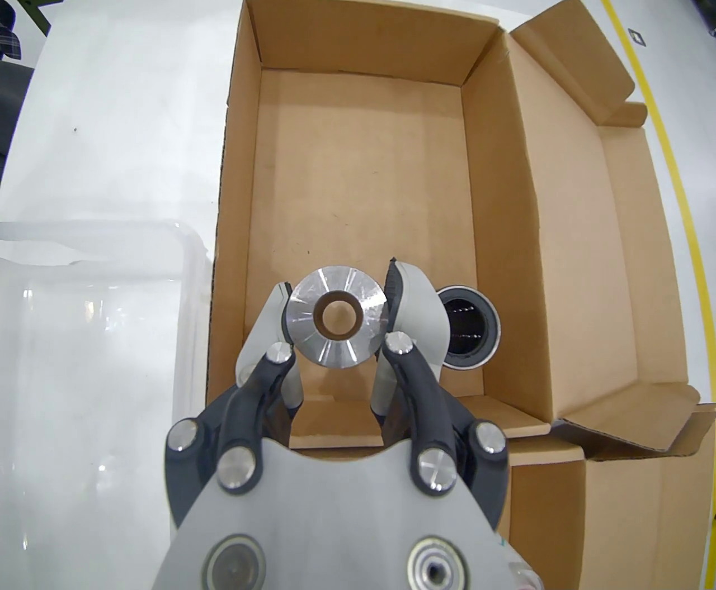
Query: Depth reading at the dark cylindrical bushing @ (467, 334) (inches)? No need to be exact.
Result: 6
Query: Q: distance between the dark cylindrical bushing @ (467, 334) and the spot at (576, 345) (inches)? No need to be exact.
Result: 4
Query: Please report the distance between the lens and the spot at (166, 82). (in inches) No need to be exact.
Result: 9
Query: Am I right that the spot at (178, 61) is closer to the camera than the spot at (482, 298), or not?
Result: Nope
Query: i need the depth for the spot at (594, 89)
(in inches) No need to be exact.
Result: 10
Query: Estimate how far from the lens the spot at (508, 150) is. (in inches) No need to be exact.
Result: 8
